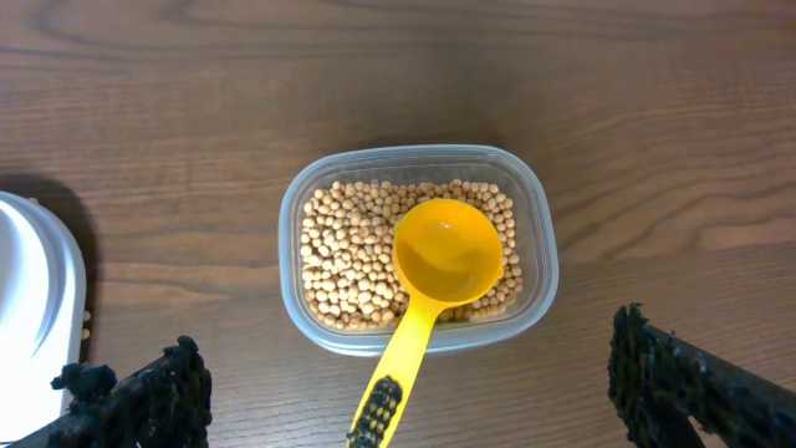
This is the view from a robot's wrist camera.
Right or left: which way to slide the gripper toward the yellow scoop?
A) right B) left
A
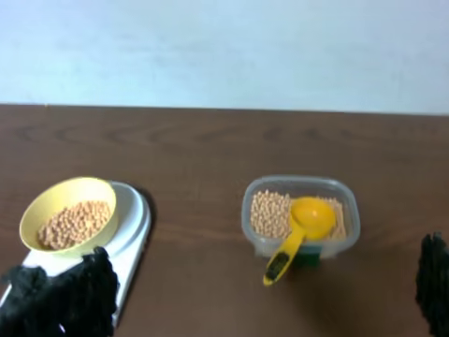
Right or left: which way to slide the gripper toward the container at <297, 185>?
A) left B) right
B
